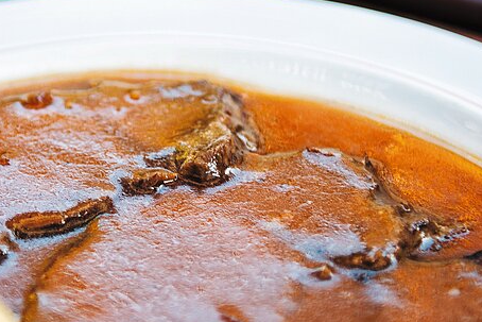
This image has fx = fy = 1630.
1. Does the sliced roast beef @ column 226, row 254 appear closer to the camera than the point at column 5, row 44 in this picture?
Yes
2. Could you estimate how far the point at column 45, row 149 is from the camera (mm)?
Approx. 417 mm
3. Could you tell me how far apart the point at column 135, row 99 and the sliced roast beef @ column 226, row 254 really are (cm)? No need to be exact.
Approx. 7 cm
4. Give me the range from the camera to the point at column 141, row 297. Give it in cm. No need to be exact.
Approx. 37 cm
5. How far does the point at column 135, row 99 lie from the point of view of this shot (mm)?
Approx. 436 mm
